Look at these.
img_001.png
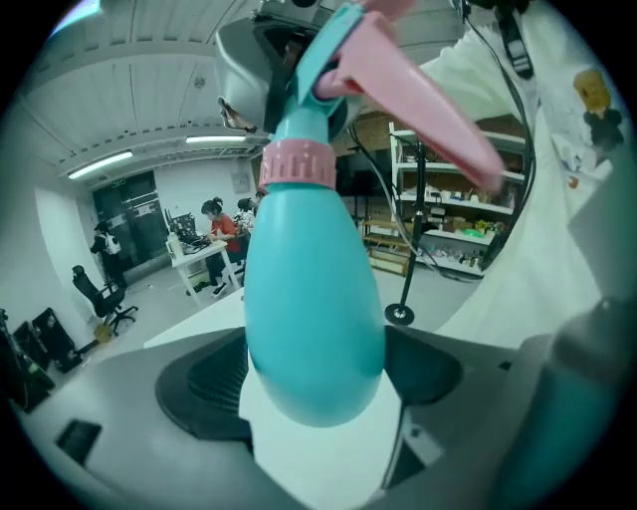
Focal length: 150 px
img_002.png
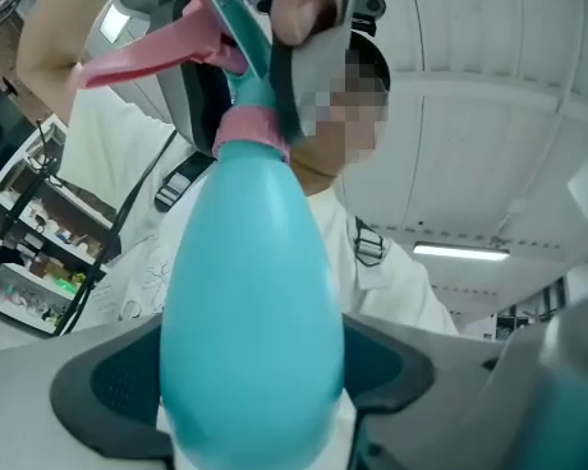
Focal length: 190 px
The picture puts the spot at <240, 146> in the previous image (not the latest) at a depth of 11 feet.
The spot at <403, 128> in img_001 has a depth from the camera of 5 feet.
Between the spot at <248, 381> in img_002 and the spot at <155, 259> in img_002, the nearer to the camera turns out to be the spot at <248, 381> in img_002.
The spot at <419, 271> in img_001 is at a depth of 7 feet.
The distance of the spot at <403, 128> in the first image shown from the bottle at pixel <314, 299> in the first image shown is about 9 feet.
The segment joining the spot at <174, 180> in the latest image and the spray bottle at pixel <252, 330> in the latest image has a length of 1 foot.
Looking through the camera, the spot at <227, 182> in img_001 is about 13 feet away.
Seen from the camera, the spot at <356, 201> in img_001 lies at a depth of 9 feet.
